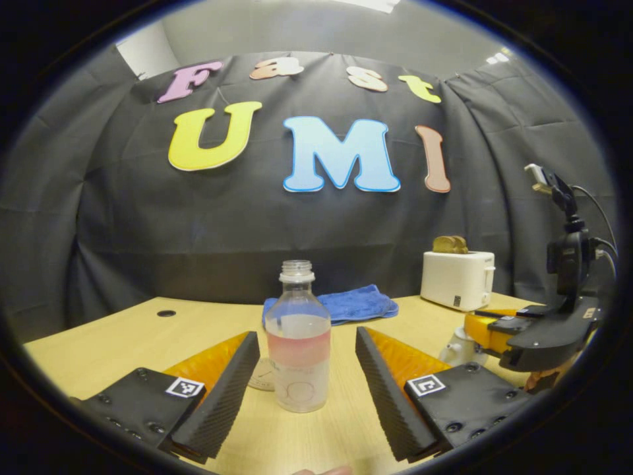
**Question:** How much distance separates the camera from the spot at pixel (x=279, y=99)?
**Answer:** 60.8 cm

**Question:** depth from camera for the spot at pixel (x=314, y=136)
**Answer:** 60.5 cm

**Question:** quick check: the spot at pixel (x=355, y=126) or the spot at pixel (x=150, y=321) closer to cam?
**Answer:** The spot at pixel (x=150, y=321)

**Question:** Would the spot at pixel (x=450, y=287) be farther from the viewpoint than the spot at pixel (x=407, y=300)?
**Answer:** No

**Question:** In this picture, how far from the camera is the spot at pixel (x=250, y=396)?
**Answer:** 19.5 cm

